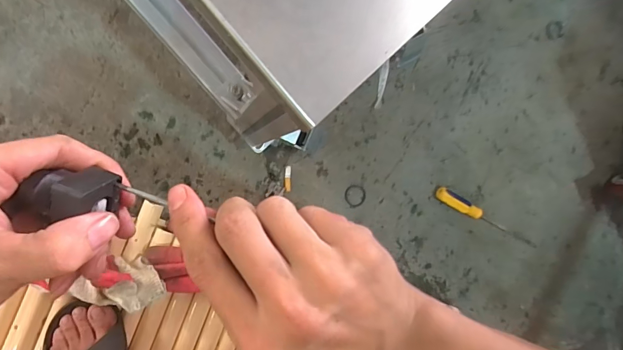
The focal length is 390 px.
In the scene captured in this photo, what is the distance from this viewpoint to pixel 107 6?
525mm

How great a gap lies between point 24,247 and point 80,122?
1.366 ft

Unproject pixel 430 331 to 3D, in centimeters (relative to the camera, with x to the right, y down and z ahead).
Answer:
(5.8, 7.8, 19.5)

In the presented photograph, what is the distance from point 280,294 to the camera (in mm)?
153

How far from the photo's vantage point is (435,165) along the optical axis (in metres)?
0.675

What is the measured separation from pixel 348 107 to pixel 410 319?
0.472m

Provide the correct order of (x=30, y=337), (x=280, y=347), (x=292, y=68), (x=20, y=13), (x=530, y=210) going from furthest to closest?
(x=530, y=210) → (x=292, y=68) → (x=20, y=13) → (x=30, y=337) → (x=280, y=347)

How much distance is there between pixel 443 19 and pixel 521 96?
193 mm

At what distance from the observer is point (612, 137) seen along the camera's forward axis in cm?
76.2

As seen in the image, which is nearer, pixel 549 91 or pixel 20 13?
pixel 20 13

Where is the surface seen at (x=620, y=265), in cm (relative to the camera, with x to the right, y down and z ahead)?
(57.8, 17.4, 79.0)

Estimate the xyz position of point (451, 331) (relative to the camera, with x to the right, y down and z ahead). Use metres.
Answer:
(0.068, 0.078, 0.197)

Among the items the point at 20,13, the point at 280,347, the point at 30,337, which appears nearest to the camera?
the point at 280,347

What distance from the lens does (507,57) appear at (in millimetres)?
712

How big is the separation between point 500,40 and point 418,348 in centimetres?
65.5

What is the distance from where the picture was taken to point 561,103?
29.23 inches

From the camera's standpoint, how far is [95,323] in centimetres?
45.0

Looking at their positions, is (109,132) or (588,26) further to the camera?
(588,26)

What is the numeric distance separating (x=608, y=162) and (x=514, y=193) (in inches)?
7.79

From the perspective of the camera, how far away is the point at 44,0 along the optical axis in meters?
0.502

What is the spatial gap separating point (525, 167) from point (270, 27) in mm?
504

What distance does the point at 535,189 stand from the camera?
2.384ft

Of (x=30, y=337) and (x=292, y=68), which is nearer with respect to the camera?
(x=30, y=337)
